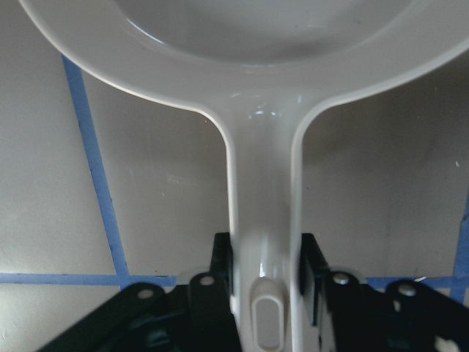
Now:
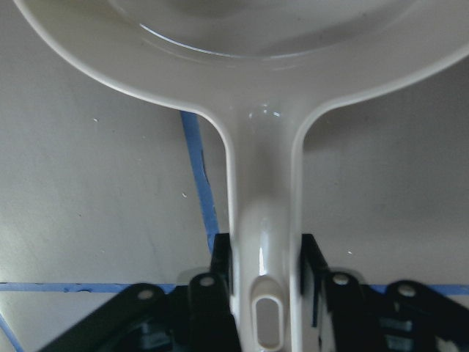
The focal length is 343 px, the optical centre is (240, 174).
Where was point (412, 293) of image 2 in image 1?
on the gripper
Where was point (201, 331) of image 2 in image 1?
on the gripper
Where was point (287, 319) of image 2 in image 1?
moved
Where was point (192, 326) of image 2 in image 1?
on the gripper
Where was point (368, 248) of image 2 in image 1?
out of view
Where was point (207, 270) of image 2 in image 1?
on the gripper
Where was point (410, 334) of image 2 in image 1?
on the gripper
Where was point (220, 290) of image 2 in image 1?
on the gripper
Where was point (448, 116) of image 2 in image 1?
out of view
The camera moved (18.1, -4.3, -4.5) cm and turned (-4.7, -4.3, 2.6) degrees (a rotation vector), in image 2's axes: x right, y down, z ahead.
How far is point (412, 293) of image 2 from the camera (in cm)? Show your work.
Match in image 1: it moves with the camera, so can't triangulate
Depth by eye ≈ 10.1 cm
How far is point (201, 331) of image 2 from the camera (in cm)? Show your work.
Match in image 1: it moves with the camera, so can't triangulate
Depth by eye ≈ 7.9 cm
